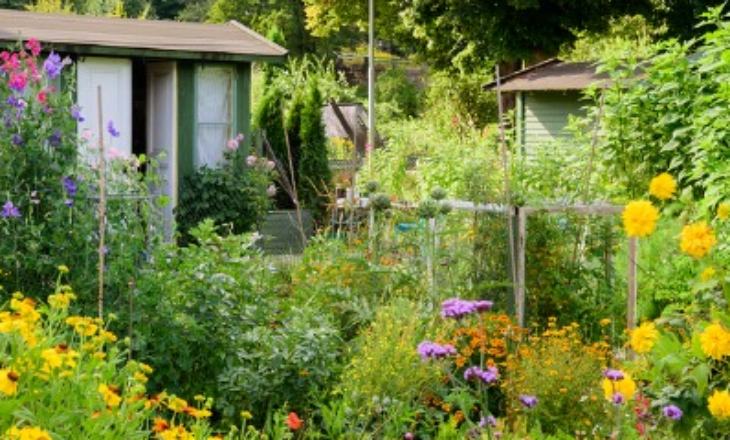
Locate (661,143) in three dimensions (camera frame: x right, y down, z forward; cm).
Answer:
(196, -50, 788)

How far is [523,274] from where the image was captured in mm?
6592

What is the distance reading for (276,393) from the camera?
17.3ft

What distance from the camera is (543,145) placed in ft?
36.1

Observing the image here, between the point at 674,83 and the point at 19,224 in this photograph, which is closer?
the point at 19,224

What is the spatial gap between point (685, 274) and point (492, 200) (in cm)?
155

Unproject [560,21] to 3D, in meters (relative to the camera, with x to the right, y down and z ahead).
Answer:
(3.21, -3.27, 19.52)

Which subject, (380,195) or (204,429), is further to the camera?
(380,195)

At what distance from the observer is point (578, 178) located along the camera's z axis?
9.43m

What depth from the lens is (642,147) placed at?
8.04 meters

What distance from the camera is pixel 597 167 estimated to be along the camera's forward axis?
343 inches

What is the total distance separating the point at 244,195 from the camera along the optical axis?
45.8 ft

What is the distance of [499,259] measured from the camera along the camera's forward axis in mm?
7189

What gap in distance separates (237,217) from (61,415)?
11233mm

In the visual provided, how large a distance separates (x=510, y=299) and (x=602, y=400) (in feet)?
6.48

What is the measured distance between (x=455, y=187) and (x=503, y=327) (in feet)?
12.1

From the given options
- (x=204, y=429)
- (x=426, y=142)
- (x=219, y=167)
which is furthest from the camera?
(x=426, y=142)

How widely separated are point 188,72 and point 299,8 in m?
29.9

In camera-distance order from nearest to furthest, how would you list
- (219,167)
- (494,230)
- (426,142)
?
(494,230), (219,167), (426,142)

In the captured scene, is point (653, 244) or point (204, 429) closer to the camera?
point (204, 429)

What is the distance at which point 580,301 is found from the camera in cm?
714

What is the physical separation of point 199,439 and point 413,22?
17.8 meters

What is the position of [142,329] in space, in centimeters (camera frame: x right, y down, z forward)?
(-104, 51, 546)
